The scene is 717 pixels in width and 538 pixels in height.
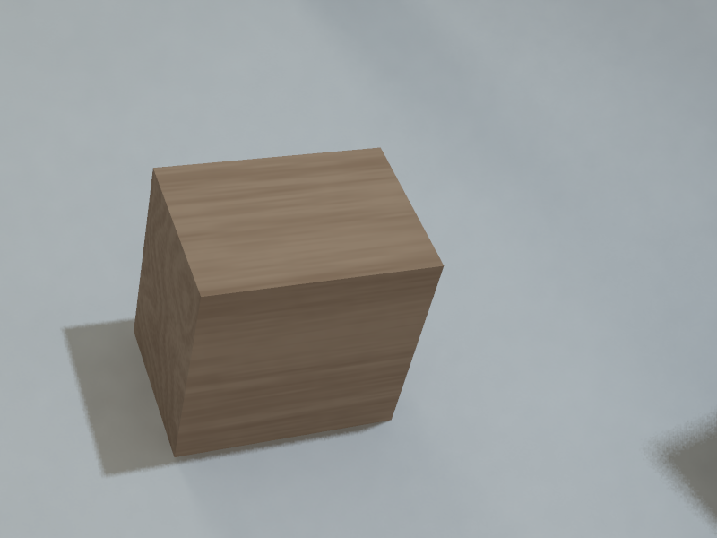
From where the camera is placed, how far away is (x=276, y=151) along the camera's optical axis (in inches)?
18.44

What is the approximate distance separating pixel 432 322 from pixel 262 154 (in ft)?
0.29

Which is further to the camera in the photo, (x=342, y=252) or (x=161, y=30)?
(x=161, y=30)

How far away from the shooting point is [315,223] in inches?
13.82

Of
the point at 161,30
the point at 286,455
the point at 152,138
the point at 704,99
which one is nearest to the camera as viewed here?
the point at 286,455

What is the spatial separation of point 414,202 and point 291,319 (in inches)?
5.14

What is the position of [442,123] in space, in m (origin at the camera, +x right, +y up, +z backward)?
(0.031, 0.054, -0.498)

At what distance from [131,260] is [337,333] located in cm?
9.3

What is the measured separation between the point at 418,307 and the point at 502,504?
0.213 ft

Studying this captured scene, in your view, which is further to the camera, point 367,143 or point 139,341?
point 367,143

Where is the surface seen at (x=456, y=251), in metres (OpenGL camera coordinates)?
(0.033, 0.006, -0.450)

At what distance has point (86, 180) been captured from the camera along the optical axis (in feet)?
1.44

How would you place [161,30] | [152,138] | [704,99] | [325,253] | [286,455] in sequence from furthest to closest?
[704,99], [161,30], [152,138], [286,455], [325,253]

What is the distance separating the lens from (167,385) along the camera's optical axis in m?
0.37

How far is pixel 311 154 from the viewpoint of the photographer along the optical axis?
370 millimetres

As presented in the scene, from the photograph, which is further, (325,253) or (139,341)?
(139,341)

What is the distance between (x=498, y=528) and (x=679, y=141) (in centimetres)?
20.7

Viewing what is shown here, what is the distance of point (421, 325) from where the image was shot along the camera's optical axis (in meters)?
0.36

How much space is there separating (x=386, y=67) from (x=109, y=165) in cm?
12.3

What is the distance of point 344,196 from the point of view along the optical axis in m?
0.36

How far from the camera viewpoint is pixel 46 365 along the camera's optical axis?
38.3 centimetres

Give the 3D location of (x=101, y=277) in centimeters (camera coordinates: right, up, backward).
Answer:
(-7.8, -0.3, -41.1)

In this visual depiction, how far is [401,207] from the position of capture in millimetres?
362
